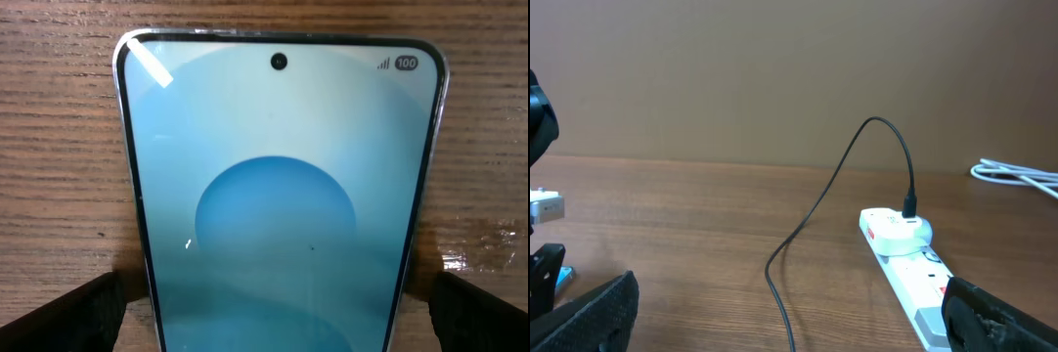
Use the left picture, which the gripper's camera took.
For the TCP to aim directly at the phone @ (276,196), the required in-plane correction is 0 millimeters left and 34 millimeters up.
